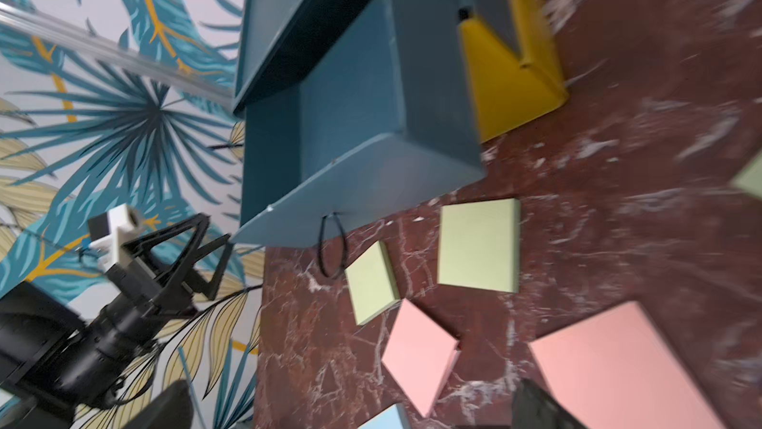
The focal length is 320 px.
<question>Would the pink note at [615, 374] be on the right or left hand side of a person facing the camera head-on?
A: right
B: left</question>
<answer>B</answer>
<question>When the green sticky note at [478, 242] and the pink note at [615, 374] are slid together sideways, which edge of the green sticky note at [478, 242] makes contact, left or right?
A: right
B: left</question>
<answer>A</answer>
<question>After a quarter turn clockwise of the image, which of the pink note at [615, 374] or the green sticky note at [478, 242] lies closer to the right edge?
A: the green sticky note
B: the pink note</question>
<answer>A</answer>
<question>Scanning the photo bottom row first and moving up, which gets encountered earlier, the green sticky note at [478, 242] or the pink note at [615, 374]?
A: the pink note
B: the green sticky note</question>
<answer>A</answer>
